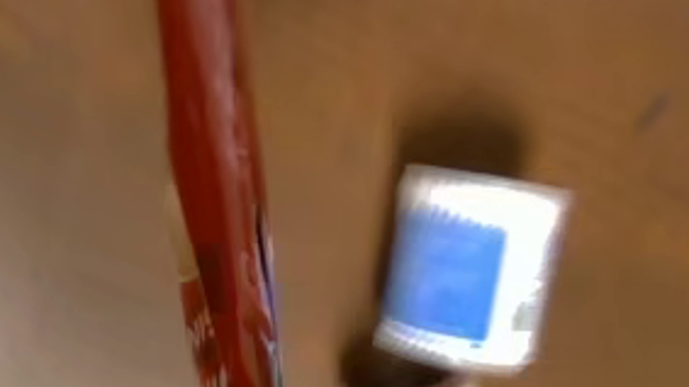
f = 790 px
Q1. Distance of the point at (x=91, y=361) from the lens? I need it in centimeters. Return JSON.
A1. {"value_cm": 37.4}

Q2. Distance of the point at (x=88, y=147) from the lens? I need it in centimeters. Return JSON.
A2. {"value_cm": 36.8}

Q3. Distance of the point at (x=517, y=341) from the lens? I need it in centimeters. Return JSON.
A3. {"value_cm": 36.7}

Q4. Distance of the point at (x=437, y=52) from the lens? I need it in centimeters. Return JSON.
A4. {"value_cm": 42.7}

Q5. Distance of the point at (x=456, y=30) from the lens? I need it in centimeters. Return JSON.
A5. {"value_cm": 43.0}

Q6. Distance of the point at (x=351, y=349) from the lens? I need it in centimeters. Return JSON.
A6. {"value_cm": 42.0}

